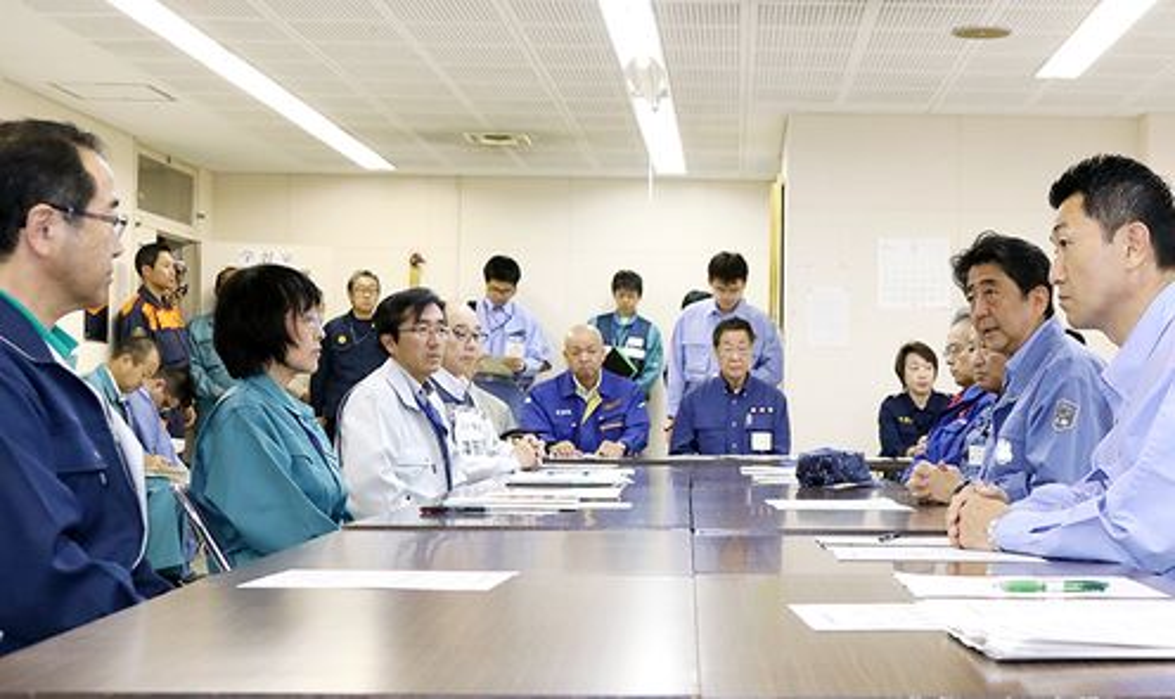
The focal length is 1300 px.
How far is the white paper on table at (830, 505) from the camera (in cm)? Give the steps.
Endpoints: (766, 503), (906, 505)
Physical size ≈ 34.5 cm
Size in the image = √((906 − 766)² + (505 − 503)²) = 140 px
Distance = focal length × physical size / size in the image = 1300 × 34.5 / 140 = 320.4 cm
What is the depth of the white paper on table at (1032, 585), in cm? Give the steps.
Endpoints: (901, 585), (1152, 587)
Physical size ≈ 33.7 cm
Size in the image = √((1152 − 901)² + (587 − 585)²) = 251 px
Distance = focal length × physical size / size in the image = 1300 × 33.7 / 251 = 174.5 cm
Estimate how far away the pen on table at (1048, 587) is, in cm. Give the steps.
Endpoints: (999, 586), (1109, 586)
Physical size ≈ 14.3 cm
Size in the image = 1109 − 999 = 110 px
Distance = focal length × physical size / size in the image = 1300 × 14.3 / 110 = 169.0 cm
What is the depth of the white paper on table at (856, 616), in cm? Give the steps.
Endpoints: (796, 617), (935, 617)
Physical size ≈ 16.2 cm
Size in the image = 935 − 796 = 139 px
Distance = focal length × physical size / size in the image = 1300 × 16.2 / 139 = 151.5 cm
